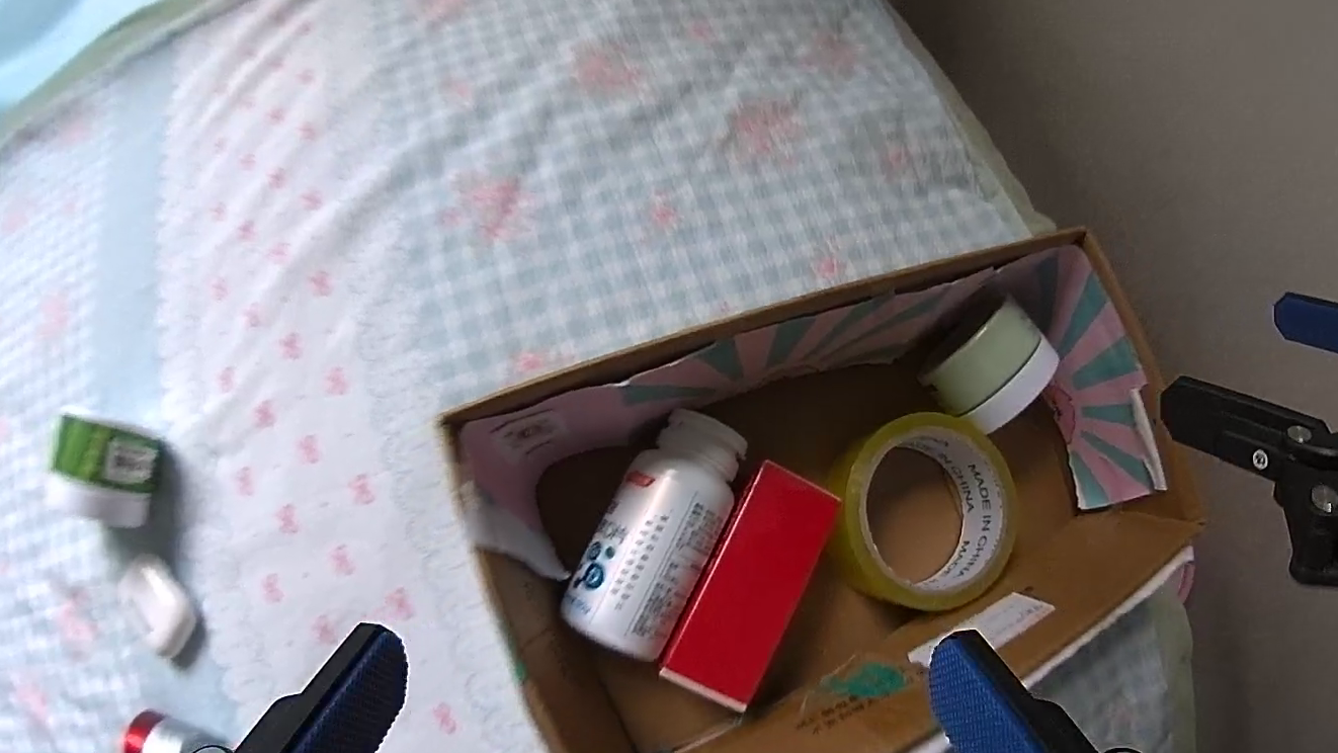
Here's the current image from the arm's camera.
Q1. If the robot exchanged the positions of the white pill bottle @ (651, 545) and the yellow tape roll, would the white pill bottle @ (651, 545) appear on the left or right of the yellow tape roll?
A1. right

Q2. Slicing the image top to bottom at a point between the white pill bottle @ (651, 545) and the pale green jar, would the white pill bottle @ (651, 545) be in the left or right half?
A2. left

Q3. Which of the image's two halves, left or right, should you print if you want the part of the open cardboard box @ (872, 717) in the print?
A3. right

